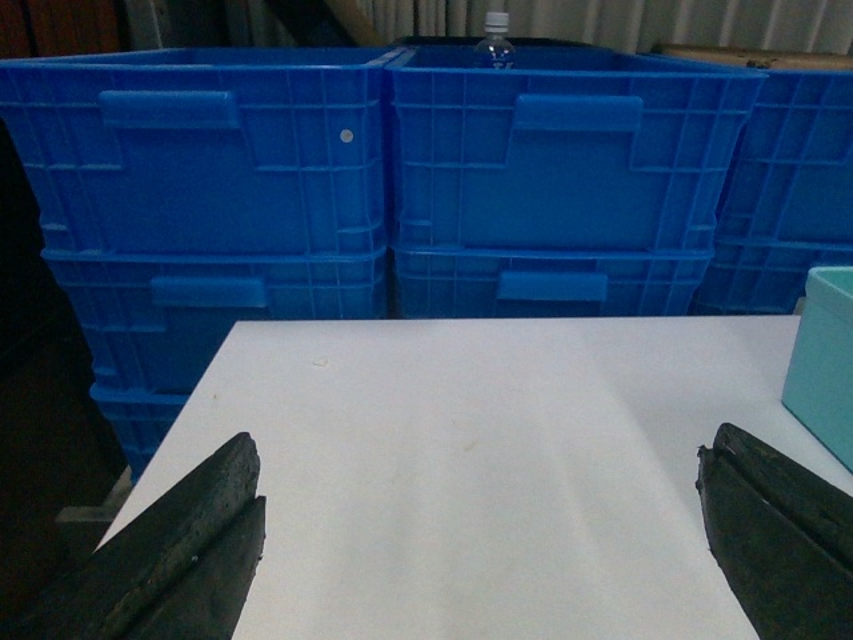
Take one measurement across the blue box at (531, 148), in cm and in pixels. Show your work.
Real size ≈ 29.9 cm
Edges: (395, 147), (732, 150)
Size in pixels = √((732 - 395)² + (150 - 147)²) = 337 px
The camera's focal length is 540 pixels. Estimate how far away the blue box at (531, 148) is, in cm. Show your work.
Depth = focal length · real size / size in pixels = 540 · 29.9 / 337 = 47.9 cm
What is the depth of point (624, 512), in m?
0.31
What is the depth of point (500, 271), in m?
0.52
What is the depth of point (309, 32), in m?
1.20
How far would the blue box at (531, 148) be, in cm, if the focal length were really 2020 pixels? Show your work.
Depth = focal length · real size / size in pixels = 2020 · 29.9 / 337 = 179.2 cm
